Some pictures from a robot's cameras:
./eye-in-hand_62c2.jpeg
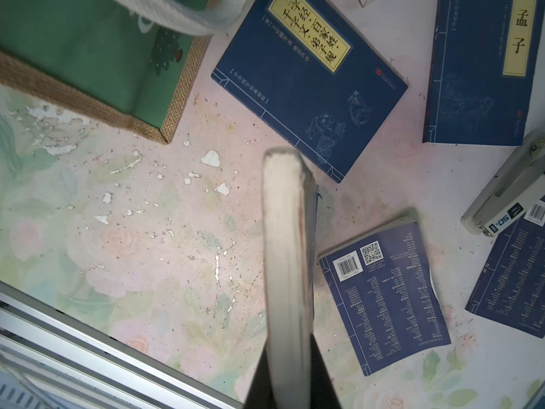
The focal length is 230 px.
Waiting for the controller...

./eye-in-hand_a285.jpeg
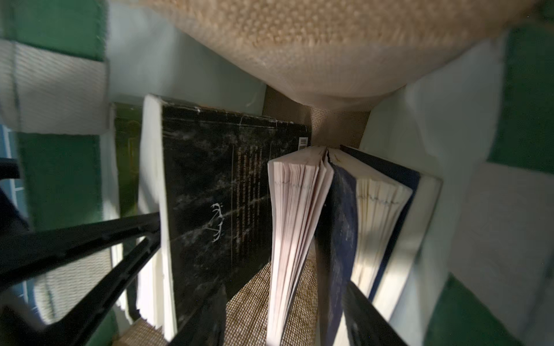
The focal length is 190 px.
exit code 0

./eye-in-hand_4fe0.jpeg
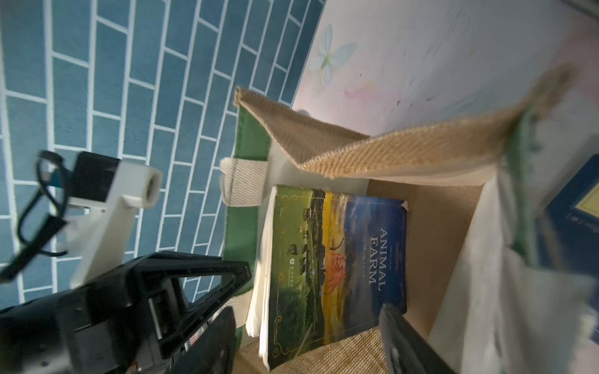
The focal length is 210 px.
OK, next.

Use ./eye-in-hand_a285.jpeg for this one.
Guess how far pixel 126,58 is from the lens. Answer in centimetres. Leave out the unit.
10.3
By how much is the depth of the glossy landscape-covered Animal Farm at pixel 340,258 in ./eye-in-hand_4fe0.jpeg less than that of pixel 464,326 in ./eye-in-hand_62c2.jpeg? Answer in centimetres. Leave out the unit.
11.8
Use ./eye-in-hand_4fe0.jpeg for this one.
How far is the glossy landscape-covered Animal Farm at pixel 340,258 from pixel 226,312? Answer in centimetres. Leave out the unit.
14.3
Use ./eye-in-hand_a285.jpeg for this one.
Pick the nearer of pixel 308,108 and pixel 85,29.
pixel 85,29
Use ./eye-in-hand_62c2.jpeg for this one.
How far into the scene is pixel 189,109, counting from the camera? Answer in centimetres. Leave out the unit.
27.2
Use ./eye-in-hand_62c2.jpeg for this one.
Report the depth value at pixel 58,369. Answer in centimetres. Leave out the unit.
30.9
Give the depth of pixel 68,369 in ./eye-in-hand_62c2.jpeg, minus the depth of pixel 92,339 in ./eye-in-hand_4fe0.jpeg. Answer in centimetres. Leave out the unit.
18.3
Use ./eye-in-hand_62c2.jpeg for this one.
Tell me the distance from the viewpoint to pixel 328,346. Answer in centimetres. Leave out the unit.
32.1
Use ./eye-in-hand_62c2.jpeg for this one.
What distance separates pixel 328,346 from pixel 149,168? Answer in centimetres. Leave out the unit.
32.4
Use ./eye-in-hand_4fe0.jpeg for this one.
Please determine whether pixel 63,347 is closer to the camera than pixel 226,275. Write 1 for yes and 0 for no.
1
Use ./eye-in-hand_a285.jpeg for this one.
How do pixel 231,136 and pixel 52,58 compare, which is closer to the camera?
pixel 52,58
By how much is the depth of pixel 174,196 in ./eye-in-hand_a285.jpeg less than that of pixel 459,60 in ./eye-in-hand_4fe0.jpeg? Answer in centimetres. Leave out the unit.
16.1
